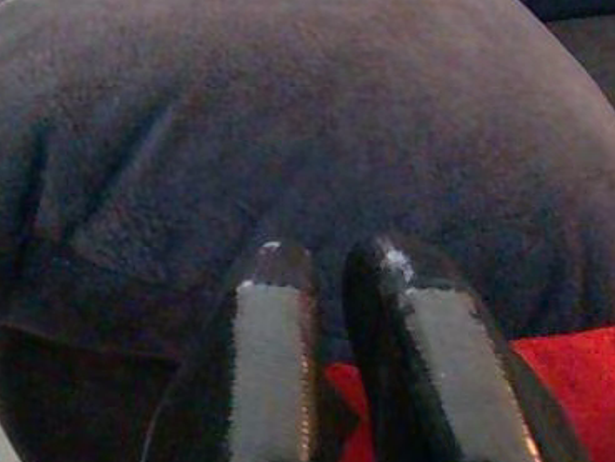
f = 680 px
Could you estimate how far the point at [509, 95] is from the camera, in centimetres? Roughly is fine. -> 19cm
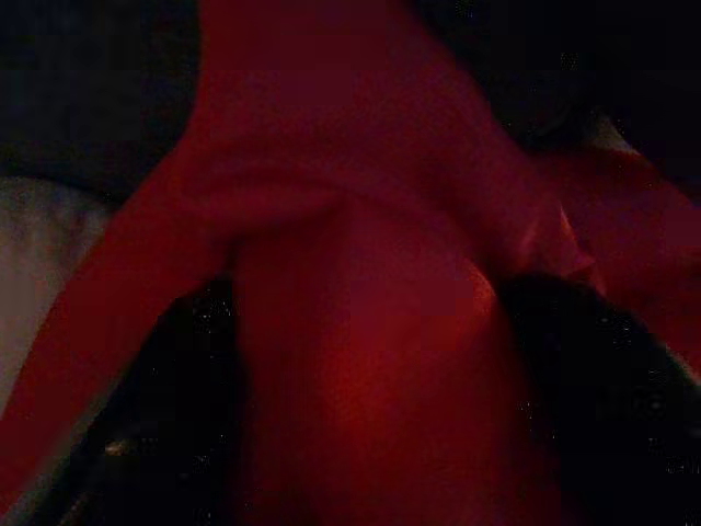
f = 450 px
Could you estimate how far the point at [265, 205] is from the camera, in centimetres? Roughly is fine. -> 8cm
